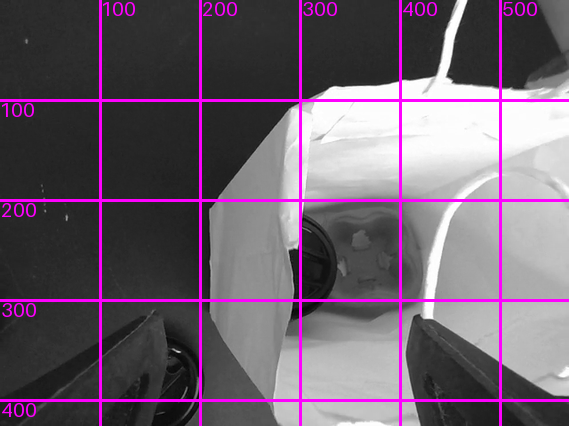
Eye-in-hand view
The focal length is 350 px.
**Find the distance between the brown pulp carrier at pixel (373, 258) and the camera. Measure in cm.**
approx. 40.1 centimetres

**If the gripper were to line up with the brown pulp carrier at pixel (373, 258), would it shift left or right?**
right

